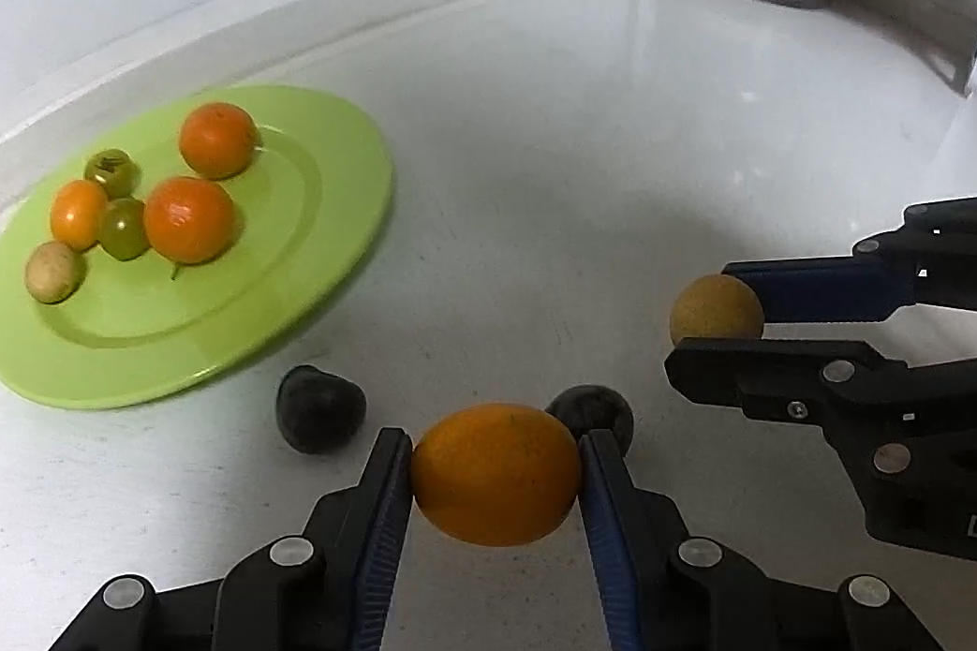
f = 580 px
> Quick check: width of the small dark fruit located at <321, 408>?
I'd say 0.027 metres.
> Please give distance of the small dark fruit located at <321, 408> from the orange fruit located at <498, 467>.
roughly 0.076 metres
